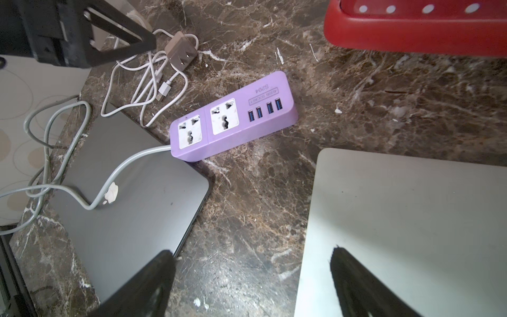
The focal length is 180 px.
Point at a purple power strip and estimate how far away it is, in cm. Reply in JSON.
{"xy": [214, 129], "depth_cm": 20.8}
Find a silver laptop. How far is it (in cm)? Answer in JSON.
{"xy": [118, 234], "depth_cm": 25.4}
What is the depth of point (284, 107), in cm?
17.9
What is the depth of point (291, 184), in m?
0.190
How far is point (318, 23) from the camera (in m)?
0.220
